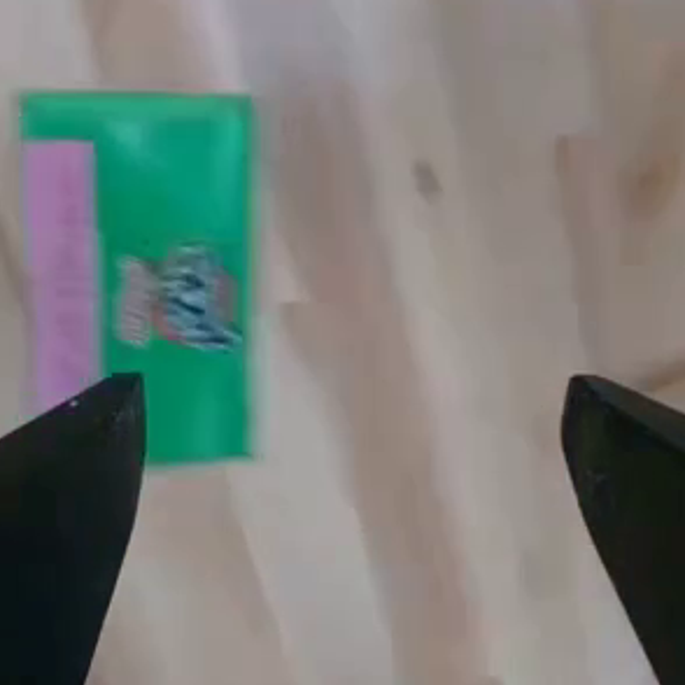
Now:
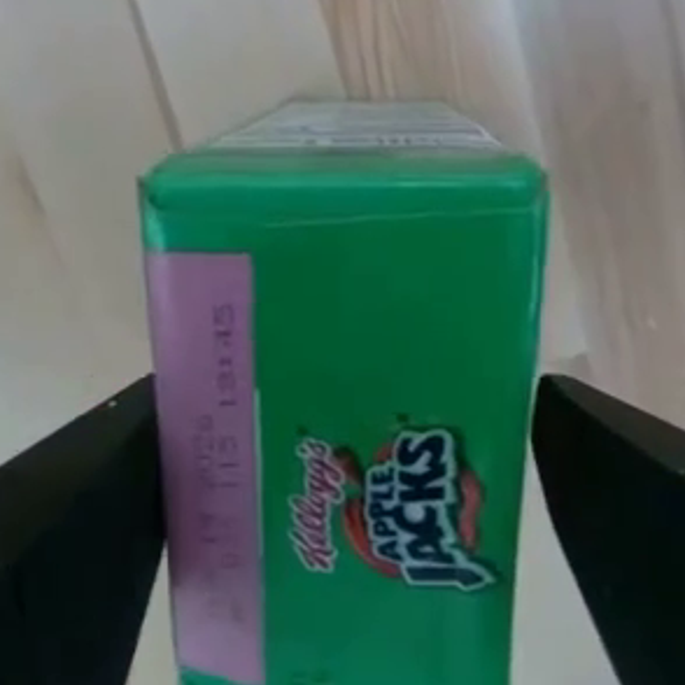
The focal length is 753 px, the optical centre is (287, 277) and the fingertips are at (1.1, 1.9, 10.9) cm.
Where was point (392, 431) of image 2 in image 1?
[175, 247]
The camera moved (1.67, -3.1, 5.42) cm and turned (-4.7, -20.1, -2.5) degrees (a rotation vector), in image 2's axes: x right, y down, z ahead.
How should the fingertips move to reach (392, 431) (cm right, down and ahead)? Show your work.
In image 1: (175, 247)
Lens distortion: small
Without the rotation = (175, 247) rotated by (4.7, 20.1, 2.5) degrees = (445, 184)
Shift in y = 184 − 431 = -247 px
Pixels from centre = 184 − 277 = -93 px
Depth = (focal length × move down − pixels from centre × move ahead) ÷ shift = (753 × (-3.1) − (-93) × 5.42) ÷ (-247) = (-2334.3 − (-504.06)) ÷ (-247) = -1830.24 ÷ (-247) = 7.4 cm
Right of the camera = (x − centre x) × depth ÷ focal length = (392 − 287) × 7.4 ÷ 753 = 1.0 cm
Down from the camera = (y − centre y) × depth ÷ focal length = (431 − 277) × 7.4 ÷ 753 = 1.5 cm
From the fingertips = (right, down, depth) − fingertips = (1.0, 1.5, 7.4) − (1.1, 1.9, 10.9) = (-0.1, -0.4, -3.5) cm
Between the fingers? maybe
